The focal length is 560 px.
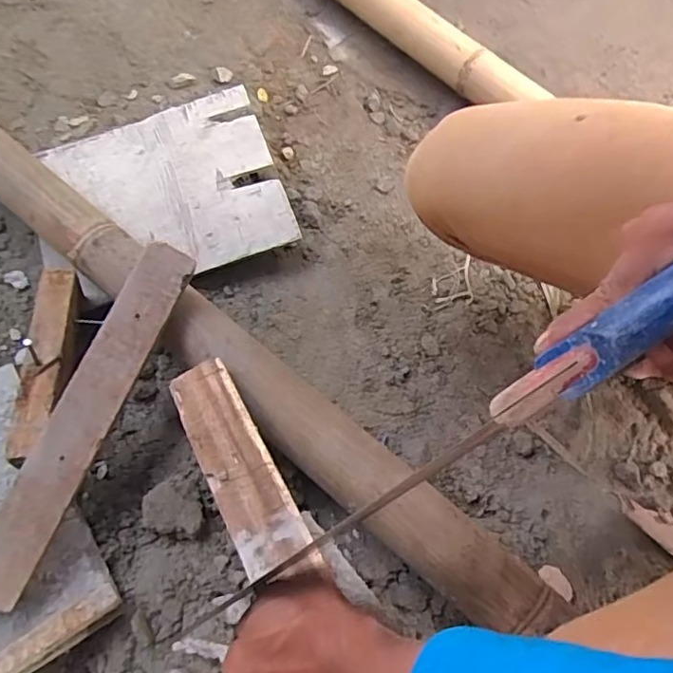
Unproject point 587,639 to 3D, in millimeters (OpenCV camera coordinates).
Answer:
(148, 178, 332)

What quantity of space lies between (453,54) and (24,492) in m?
0.73

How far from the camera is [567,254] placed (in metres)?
0.45

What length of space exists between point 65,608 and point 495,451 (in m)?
0.45

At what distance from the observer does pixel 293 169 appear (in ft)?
2.53

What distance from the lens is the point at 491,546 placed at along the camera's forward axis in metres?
0.50

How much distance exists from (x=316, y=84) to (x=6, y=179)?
43.6 cm

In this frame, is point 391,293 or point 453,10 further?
point 453,10

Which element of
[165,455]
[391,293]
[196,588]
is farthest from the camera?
[391,293]

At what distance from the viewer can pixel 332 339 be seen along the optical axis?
66.6 centimetres

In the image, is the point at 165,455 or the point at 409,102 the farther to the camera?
the point at 409,102

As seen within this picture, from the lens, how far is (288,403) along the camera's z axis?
541 millimetres

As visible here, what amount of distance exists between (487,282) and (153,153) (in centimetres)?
45.9

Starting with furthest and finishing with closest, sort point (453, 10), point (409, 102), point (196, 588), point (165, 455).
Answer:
1. point (453, 10)
2. point (409, 102)
3. point (165, 455)
4. point (196, 588)

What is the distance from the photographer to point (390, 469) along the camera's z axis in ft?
1.72

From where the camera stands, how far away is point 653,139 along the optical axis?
41.7cm

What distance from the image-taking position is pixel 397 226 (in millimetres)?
730

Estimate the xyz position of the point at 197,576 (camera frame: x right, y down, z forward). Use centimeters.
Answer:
(-13.3, 23.0, 54.8)

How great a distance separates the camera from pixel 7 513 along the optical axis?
50.1cm

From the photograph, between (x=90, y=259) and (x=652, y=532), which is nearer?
(x=652, y=532)

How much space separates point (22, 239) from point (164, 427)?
0.32m

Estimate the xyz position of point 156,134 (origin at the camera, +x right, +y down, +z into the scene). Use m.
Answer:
(-0.236, -0.266, 0.742)

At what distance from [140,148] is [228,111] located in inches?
4.87
